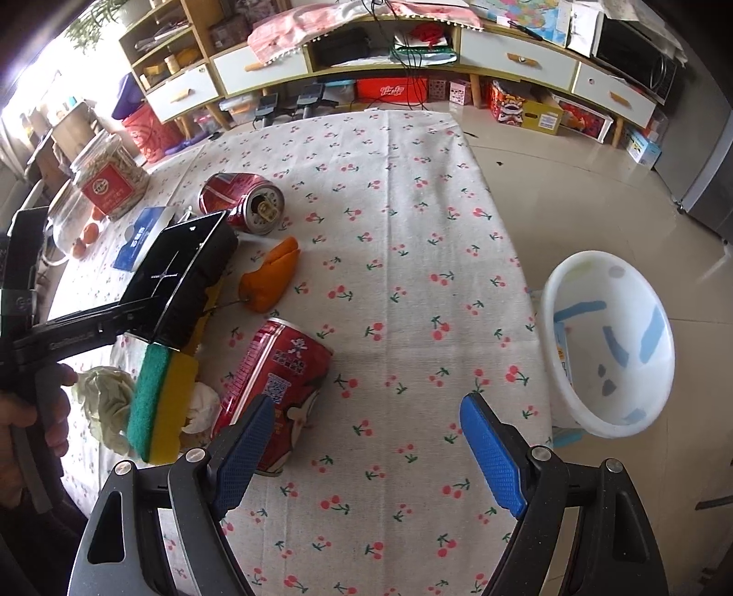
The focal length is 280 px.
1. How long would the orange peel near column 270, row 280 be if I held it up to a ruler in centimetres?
I'd guess 5.8 cm.
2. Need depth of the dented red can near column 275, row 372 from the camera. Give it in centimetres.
The camera is 14.4 cm from the dented red can near column 275, row 372.
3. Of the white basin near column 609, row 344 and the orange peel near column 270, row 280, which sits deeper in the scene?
The white basin is deeper.
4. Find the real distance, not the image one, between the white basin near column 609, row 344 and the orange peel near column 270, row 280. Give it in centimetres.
Around 41.7 cm, point to point.
